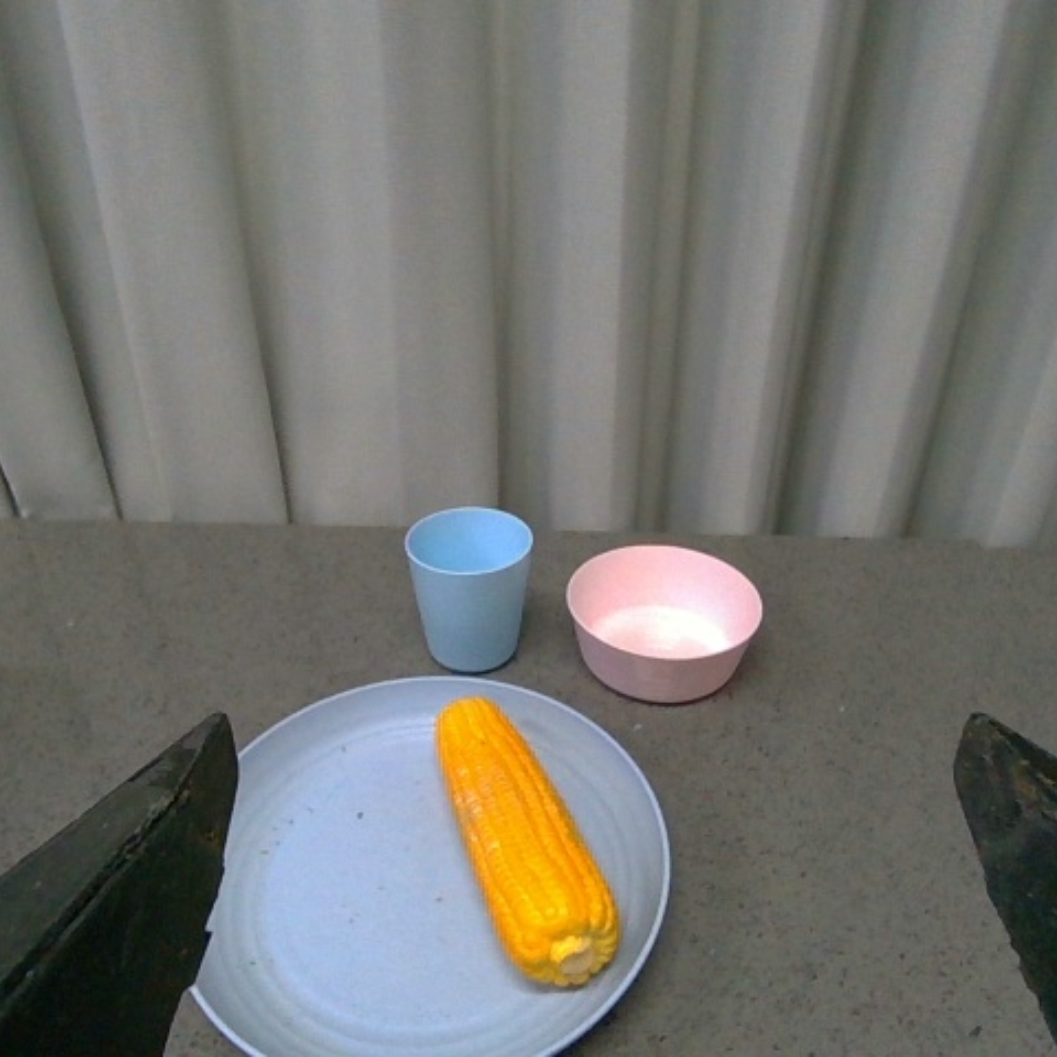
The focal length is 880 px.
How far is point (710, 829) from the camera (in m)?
0.44
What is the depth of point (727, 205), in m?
0.60
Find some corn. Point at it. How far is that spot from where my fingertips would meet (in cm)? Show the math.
Where the fingertips would meet: pixel (573, 736), depth ~ 10.0 cm
Corn: pixel (525, 837), depth ~ 37.8 cm
Forward = object depth - fingertip depth = 37.8 - 10.0 = 27.8 cm
Right of the fingertips ~ 0.1 cm
Down from the fingertips ~ 10.7 cm
Total distance = sqrt(forward**2 + right**2 + down**2) = sqrt(27.8**2 + 0.1**2 + 10.7**2) = 29.8 cm
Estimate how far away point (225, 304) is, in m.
0.59
